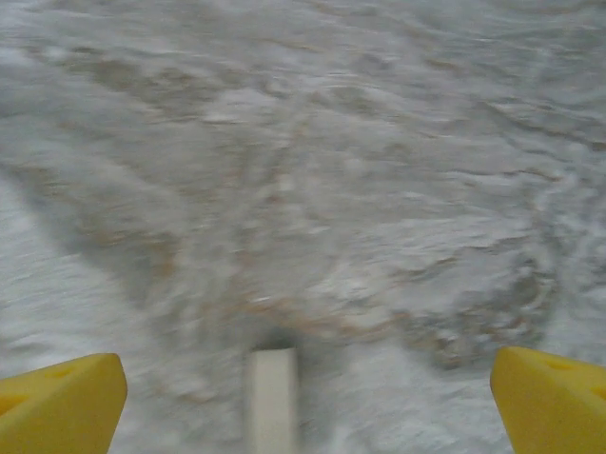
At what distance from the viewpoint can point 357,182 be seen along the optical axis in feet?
0.860

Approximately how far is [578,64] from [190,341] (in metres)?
0.376

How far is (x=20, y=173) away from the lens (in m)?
0.247

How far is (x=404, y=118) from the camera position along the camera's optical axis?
28.2 centimetres

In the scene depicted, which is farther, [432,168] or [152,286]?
[432,168]

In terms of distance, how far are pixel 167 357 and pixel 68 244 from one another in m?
0.097

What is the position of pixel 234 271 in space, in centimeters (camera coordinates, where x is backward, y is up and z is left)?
(-23.6, -2.8, 4.3)

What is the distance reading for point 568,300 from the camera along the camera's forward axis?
245mm

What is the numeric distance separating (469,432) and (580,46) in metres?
0.328

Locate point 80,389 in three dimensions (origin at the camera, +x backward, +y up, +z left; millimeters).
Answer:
(-78, -34, 47)

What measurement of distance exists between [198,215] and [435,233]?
6.31 inches

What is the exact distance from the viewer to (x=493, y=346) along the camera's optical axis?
23.2cm

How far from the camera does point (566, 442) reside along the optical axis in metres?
0.069

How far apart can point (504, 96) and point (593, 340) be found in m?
0.189

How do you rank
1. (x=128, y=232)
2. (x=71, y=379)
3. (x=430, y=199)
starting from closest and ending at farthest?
1. (x=71, y=379)
2. (x=128, y=232)
3. (x=430, y=199)

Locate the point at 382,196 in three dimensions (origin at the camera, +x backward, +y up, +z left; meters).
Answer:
(-0.260, 0.021, -0.056)

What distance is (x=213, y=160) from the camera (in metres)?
0.260

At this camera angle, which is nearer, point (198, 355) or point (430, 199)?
point (198, 355)

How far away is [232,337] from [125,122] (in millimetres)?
170

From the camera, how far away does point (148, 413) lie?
0.681 ft

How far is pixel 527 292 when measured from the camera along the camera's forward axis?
0.245m

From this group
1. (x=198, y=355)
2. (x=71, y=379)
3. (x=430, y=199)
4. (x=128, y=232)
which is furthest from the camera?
(x=430, y=199)

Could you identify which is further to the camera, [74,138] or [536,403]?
[74,138]
